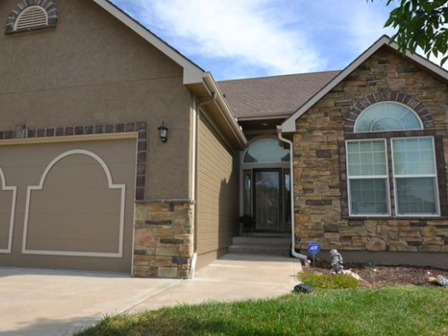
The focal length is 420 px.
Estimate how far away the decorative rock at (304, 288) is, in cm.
600.0
